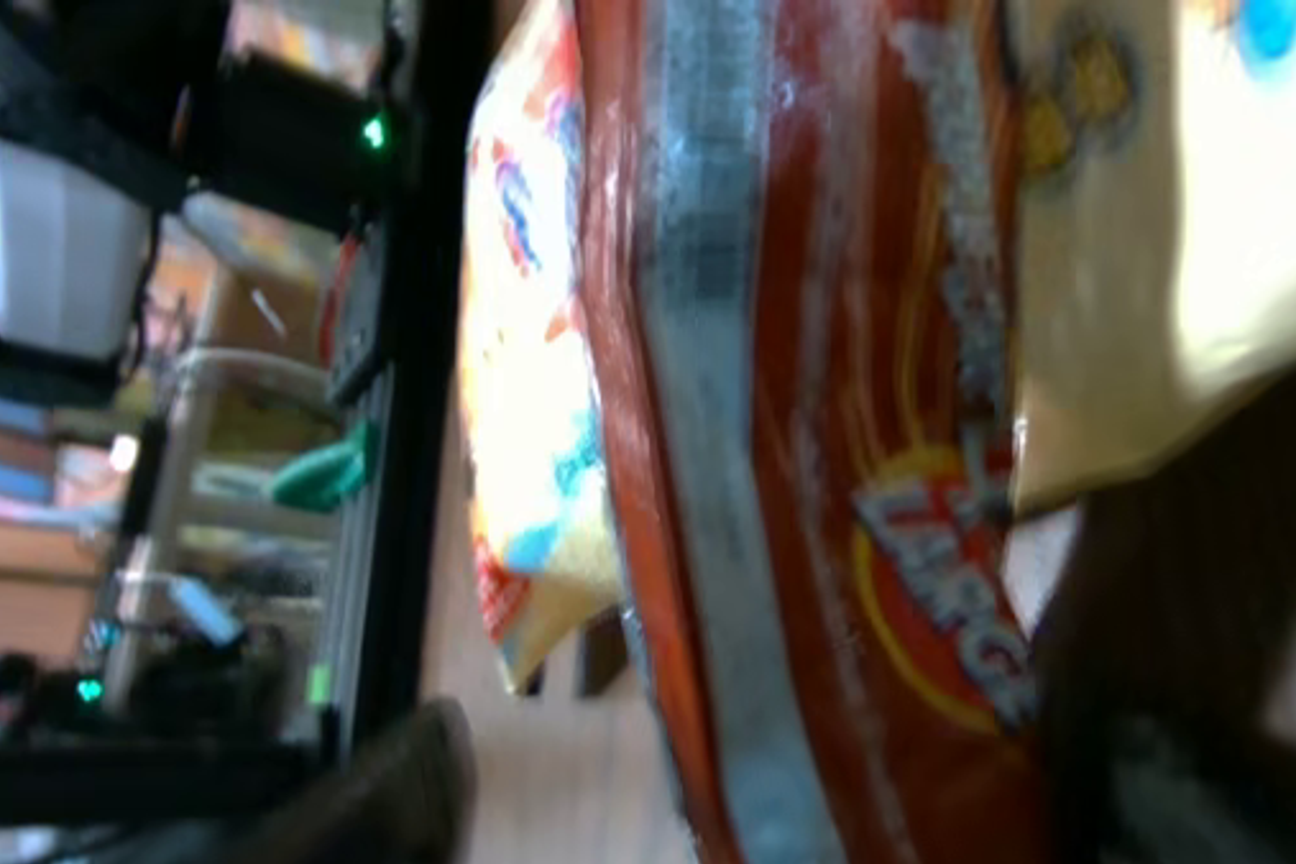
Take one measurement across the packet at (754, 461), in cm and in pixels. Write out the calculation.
True size ≈ 3.9 cm
Opposite edges: (608, 468), (1007, 450)
Size in the image = √((1007 − 608)² + (468 − 450)²) = 399 px
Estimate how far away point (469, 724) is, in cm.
24.1
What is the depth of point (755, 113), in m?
0.07
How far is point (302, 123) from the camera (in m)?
0.33
